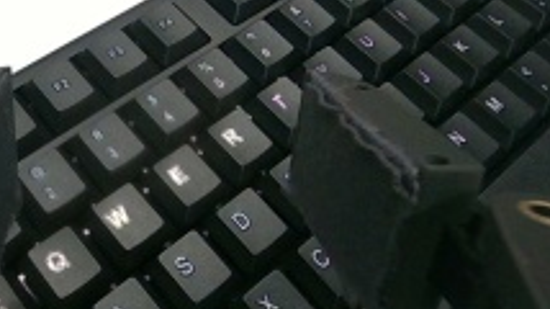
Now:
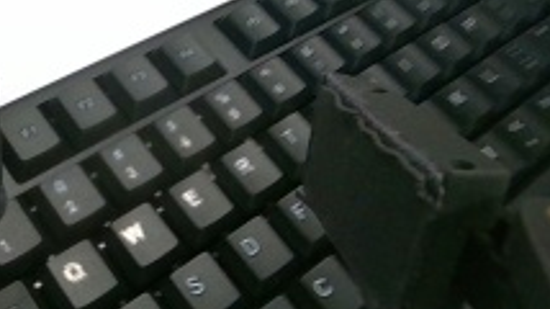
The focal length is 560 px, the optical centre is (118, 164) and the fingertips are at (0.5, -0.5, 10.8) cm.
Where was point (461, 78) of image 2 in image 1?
[462, 27]
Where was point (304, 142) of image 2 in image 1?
[294, 110]
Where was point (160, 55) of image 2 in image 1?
[139, 27]
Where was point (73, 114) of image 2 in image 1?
[49, 96]
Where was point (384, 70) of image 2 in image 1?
[377, 25]
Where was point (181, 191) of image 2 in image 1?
[166, 169]
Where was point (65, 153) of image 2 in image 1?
[43, 138]
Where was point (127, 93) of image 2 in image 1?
[105, 71]
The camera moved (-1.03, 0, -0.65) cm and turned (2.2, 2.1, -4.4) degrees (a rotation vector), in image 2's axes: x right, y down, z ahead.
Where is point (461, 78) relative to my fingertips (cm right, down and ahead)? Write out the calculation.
In image 1: (462, 27)
Lens distortion: small
Without the rotation = (462, 27) rotated by (-2.2, -2.1, 4.4) degrees = (440, 77)
Parallax in x = 440 - 461 = -21 px
Pixels from centre = 440 - 118 = 322 px
Depth = (focal length · move right - pixels from centre · move ahead) / parallax = (560 · (-1.03) - 322 · (-0.65)) / (-21) = (-576.8 - (-209.3)) / (-21) = -367.5 / (-21) = 17.5 cm
Right of the camera = (x - centre x) · depth / focal length = (461 - 118) · 17.5 / 560 = 10.7 cm
Down from the camera = (y - centre y) · depth / focal length = (78 - 164) · 17.5 / 560 = -2.7 cm
From the fingertips = (right, down, depth) - fingertips = (10.7, -2.7, 17.5) - (0.5, -0.5, 10.8) = (10.2, -2.2, 6.7) cm
Between the fingers? no
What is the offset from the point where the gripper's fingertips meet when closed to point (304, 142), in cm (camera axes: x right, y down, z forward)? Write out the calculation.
In image 1: (294, 110)
Lens distortion: small
Without the rotation = (294, 110) rotated by (-2.2, -2.1, 4.4) degrees = (274, 145)
Parallax in x = 274 - 304 = -30 px
Pixels from centre = 274 - 118 = 156 px
Depth = (focal length · move right - pixels from centre · move ahead) / parallax = (560 · (-1.03) - 156 · (-0.65)) / (-30) = (-576.8 - (-101.4)) / (-30) = -475.4 / (-30) = 15.8 cm
Right of the camera = (x - centre x) · depth / focal length = (304 - 118) · 15.8 / 560 = 5.2 cm
Down from the camera = (y - centre y) · depth / focal length = (142 - 164) · 15.8 / 560 = -0.6 cm
From the fingertips = (right, down, depth) - fingertips = (5.2, -0.6, 15.8) - (0.5, -0.5, 10.8) = (4.7, -0.1, 5.0) cm
Between the fingers? no
